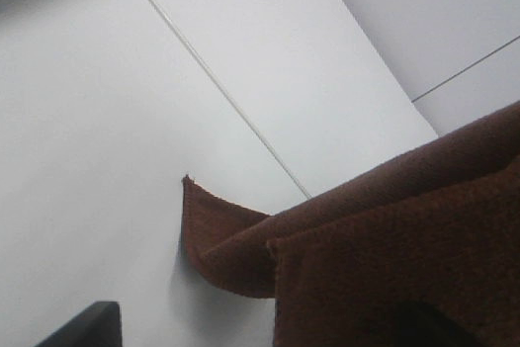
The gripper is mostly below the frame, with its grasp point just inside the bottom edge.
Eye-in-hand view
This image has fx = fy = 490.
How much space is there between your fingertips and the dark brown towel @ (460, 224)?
2.1 inches.
